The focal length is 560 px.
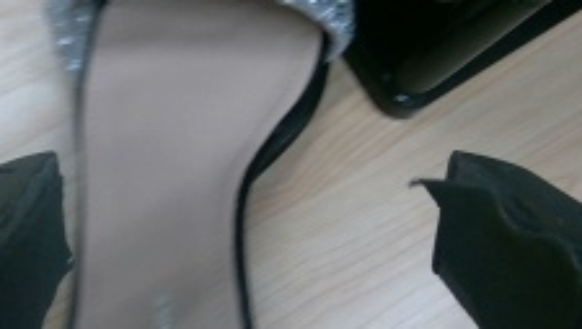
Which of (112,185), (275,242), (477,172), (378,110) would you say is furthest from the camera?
(378,110)

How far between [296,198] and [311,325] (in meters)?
0.05

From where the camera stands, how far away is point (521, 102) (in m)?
0.25

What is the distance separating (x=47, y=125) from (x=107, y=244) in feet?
0.20

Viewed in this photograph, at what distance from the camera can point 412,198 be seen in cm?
22.2

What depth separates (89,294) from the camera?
0.14 metres

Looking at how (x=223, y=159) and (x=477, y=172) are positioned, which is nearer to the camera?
(x=477, y=172)

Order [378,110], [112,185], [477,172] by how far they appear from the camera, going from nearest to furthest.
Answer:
[477,172], [112,185], [378,110]

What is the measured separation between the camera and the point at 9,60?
0.19m

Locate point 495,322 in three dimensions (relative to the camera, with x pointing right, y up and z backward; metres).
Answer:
(0.032, -0.025, -0.092)

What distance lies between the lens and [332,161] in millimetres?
216

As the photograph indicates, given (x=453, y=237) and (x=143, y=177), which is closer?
(x=453, y=237)

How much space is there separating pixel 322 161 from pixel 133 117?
7.8cm

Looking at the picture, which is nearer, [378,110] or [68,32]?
[68,32]

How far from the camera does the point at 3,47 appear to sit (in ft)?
0.62

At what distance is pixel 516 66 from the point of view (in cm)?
25.1

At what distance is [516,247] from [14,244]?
2.90 inches

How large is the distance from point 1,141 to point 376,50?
0.458 feet

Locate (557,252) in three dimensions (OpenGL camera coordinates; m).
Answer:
(0.035, -0.012, -0.079)

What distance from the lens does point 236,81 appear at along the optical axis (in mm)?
178

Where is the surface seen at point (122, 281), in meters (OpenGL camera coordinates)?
(-0.046, -0.032, -0.148)

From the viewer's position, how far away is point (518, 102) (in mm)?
247

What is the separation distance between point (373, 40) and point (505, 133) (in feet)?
0.22
